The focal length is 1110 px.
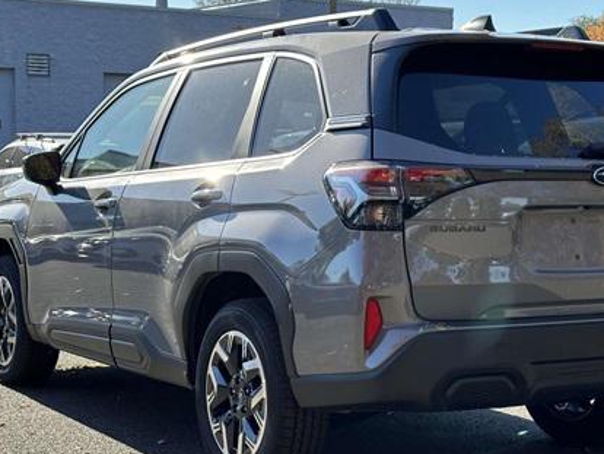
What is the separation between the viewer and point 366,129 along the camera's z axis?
427 centimetres

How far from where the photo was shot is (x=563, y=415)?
565 cm

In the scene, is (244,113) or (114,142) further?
(114,142)

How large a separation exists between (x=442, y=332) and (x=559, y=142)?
98cm

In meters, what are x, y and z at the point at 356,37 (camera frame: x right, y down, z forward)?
(0.23, -0.80, 4.64)

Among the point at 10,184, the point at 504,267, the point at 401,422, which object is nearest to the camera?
the point at 504,267

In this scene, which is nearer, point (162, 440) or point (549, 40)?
point (549, 40)

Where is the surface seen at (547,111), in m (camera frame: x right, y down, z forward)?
(1.02, -0.48, 4.54)

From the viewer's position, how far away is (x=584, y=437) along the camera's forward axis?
18.3 feet

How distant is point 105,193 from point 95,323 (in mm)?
699

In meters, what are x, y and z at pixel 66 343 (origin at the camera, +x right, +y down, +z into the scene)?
(-1.33, 0.66, 6.33)

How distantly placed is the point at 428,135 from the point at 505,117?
15.5 inches

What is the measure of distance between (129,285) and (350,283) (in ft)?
6.12

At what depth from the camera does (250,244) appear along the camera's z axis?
465 cm

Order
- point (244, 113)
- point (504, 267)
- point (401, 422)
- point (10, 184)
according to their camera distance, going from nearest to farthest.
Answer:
point (504, 267) → point (244, 113) → point (401, 422) → point (10, 184)

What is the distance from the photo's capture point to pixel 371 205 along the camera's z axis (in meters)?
4.11

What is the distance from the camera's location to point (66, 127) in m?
35.7

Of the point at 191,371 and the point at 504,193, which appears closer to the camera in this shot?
the point at 504,193

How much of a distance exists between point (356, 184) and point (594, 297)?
107 cm

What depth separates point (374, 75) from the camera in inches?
173

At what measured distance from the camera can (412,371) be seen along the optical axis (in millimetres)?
4058

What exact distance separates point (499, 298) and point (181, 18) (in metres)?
34.1

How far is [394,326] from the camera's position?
4.10 metres
